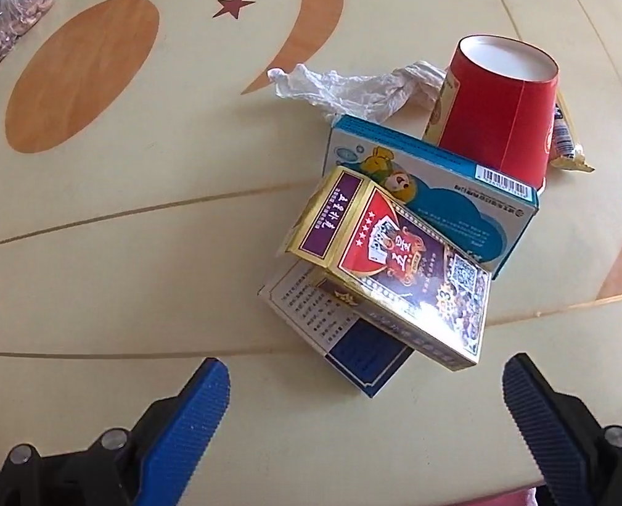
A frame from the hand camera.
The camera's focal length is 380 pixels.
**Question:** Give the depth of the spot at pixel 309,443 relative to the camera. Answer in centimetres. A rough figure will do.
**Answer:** 21 cm.

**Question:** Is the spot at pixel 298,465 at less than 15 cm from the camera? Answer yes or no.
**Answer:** No.

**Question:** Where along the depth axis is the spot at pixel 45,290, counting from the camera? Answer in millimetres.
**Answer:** 255 mm.

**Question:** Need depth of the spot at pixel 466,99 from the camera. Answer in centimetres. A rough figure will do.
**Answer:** 16 cm.

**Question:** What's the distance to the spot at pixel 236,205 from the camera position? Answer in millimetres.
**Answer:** 247 mm.

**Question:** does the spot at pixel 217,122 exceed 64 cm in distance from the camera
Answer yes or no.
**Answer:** No.

